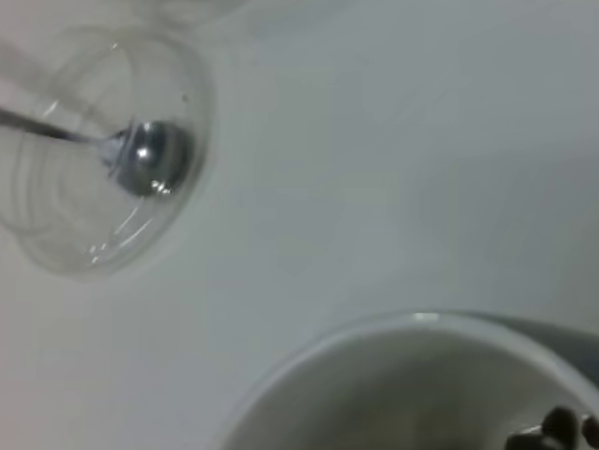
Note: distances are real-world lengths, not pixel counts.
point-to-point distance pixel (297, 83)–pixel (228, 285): 6.7 cm.
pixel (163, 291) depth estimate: 29.7 cm.
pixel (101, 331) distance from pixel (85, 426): 3.1 cm.
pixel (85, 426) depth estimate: 30.2 cm.
